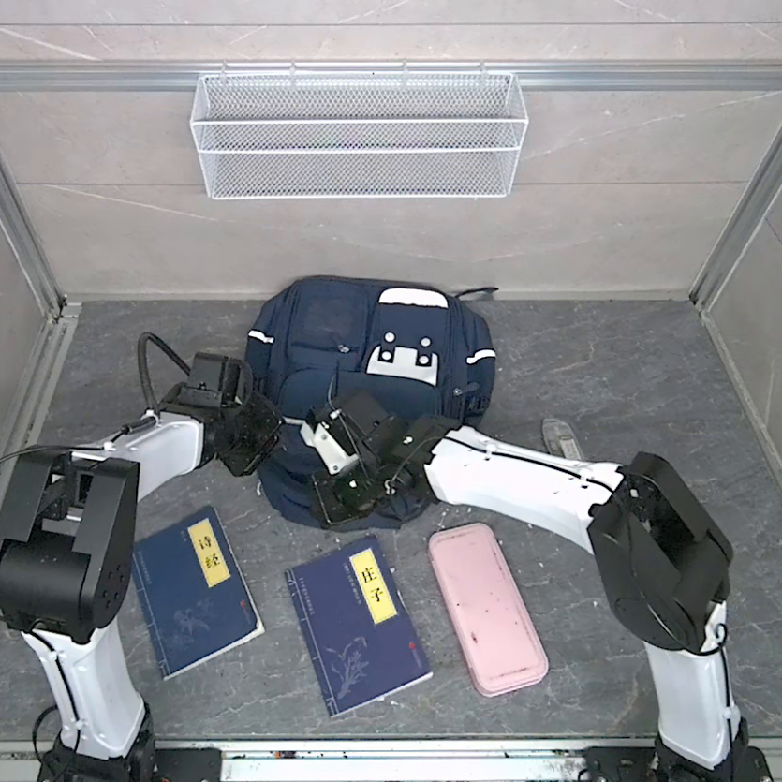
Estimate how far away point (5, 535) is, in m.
0.514
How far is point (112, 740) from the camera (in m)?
0.620
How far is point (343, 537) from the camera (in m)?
0.942
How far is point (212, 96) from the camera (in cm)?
93.6
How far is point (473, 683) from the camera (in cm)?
81.6
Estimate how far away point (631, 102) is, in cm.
98.9
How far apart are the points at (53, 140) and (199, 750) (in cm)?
85.5
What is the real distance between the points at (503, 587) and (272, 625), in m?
0.296
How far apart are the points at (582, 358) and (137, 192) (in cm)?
78.5
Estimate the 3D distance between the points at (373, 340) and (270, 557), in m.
0.379
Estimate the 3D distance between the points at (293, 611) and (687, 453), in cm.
62.9
